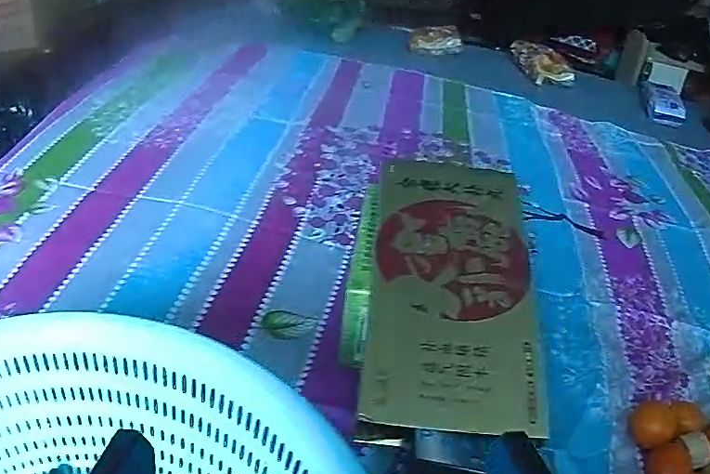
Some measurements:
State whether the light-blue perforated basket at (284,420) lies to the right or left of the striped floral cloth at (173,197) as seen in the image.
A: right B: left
A
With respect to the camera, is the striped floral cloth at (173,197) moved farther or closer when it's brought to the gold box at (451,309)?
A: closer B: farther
A
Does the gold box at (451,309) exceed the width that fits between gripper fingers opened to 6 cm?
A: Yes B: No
A
